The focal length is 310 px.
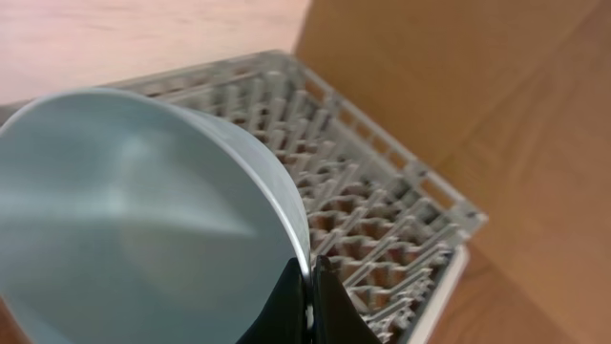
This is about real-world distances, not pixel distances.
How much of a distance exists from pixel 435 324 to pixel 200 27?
0.56 meters

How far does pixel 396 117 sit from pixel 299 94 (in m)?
0.19

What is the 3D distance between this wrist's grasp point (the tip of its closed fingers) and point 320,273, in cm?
1.8

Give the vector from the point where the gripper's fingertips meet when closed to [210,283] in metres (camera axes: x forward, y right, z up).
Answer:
(0.052, -0.044, -0.019)

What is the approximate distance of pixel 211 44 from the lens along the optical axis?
0.54 meters

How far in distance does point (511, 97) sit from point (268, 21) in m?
0.44

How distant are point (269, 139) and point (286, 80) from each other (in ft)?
0.41

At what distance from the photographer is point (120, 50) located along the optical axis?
437 mm

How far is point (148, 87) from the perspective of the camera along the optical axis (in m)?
0.42

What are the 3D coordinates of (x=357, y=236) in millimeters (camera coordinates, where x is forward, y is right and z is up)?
(470, 83, -100)

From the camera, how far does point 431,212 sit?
51.5 cm

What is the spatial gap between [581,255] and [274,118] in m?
0.53

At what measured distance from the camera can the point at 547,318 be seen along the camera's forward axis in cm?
52.5

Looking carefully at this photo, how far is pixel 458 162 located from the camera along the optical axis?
54.4 centimetres

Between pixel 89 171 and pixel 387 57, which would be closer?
pixel 89 171

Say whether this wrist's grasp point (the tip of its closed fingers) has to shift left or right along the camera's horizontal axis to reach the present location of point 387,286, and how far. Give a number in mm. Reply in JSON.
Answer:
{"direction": "right", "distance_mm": 120}

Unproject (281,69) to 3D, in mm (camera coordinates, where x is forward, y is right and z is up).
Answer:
(589, -41, 193)

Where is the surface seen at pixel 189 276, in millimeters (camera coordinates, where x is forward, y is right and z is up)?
(148, -54, -51)

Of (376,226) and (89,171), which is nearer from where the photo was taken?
(89,171)

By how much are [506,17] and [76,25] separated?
56.6 cm

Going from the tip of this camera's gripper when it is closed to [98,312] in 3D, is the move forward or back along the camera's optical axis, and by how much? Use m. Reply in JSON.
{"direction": "forward", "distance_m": 0.034}

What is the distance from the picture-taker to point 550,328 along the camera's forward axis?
0.51 metres

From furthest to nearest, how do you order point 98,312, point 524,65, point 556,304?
point 556,304 → point 524,65 → point 98,312

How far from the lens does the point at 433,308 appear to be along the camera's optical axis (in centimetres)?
42.2

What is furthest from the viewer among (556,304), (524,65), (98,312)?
(556,304)

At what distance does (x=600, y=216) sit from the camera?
0.43 meters

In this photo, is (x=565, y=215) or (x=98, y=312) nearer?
(x=98, y=312)
